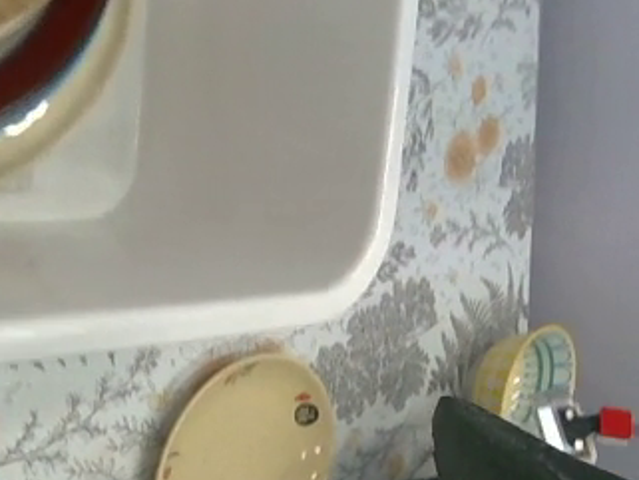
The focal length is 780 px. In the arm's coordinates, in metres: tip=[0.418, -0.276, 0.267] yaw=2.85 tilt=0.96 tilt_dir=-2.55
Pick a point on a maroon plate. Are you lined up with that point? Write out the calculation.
Maroon plate: at (54, 42)
Going straight down, the gripper lands at: (17, 344)
Offset right in the picture ≈ 0.060 m
Offset up in the picture ≈ 0.090 m
Picture right, in the arm's axes = (cos(yaw), sin(yaw)) = (cos(2.85), sin(2.85)) = (-0.958, 0.287)
Picture up, in the arm's axes = (-sin(yaw), cos(yaw)) = (-0.287, -0.958)
Move = offset right × picture right + offset up × picture up = 0.060 × (-0.958, 0.287) + 0.090 × (-0.287, -0.958) = (-0.083, -0.069) m
New position = tip + move = (0.418, -0.276) + (-0.083, -0.069) = (0.335, -0.345) m
Length of the move = √((-0.083)² + (-0.069)²) = 0.108 m
Lined up (within 0.02 m)? 0.108 ≥ 0.02, so no
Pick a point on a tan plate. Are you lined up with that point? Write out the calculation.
Tan plate: at (243, 471)
Going straight down, the gripper lands at: (17, 344)
Offset right in the picture ≈ 0.243 m
Offset up in the picture ≈ -0.149 m
Picture right, in the arm's axes = (cos(yaw), sin(yaw)) = (cos(2.85), sin(2.85)) = (-0.958, 0.287)
Picture up, in the arm's axes = (-sin(yaw), cos(yaw)) = (-0.287, -0.958)
Move = offset right × picture right + offset up × picture up = 0.243 × (-0.958, 0.287) + (-0.149) × (-0.287, -0.958) = (-0.190, 0.212) m
New position = tip + move = (0.418, -0.276) + (-0.190, 0.212) = (0.228, -0.064) m
Length of the move = √((-0.190)² + 0.212²) = 0.285 m
Lined up (within 0.02 m)? 0.285 ≥ 0.02, so no
